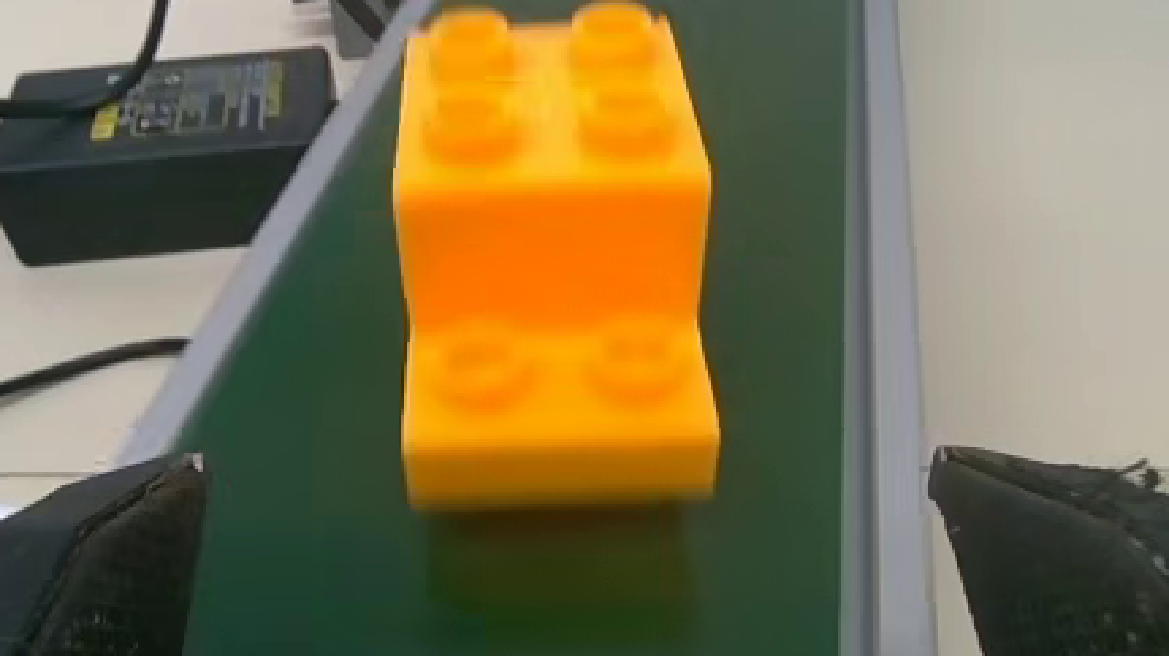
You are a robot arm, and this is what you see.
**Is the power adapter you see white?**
No, it's black.

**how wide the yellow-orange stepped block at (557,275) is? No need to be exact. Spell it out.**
Thirty-four millimetres

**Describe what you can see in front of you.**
A yellow-orange toy brick piece with a stepped shape and round studs is on a green strip with grey edges. A black power adapter and dark cables are on the pale surface to the left. Two dark gripper fingers show at the lower left and lower right.

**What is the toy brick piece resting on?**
It is on a green strip that has grey edges.

